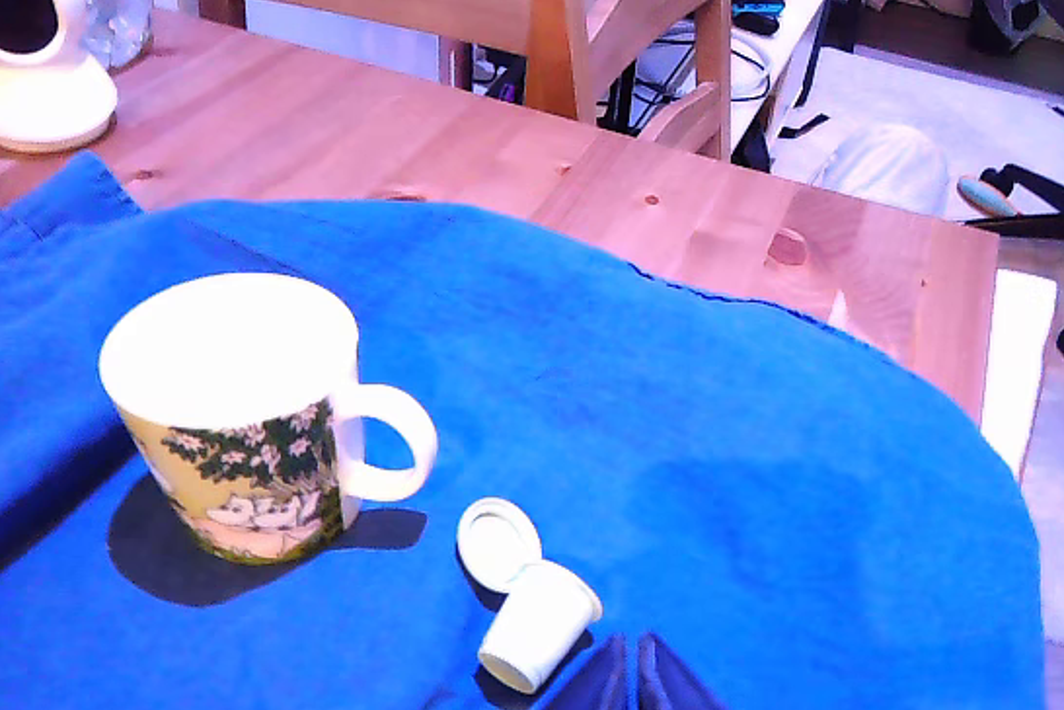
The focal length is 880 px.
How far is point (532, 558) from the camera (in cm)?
33.9
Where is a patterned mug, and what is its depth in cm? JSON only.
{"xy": [248, 422], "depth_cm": 27.8}
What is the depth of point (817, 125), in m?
2.238
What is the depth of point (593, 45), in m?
0.655
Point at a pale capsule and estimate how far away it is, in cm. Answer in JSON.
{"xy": [534, 631], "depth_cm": 30.0}
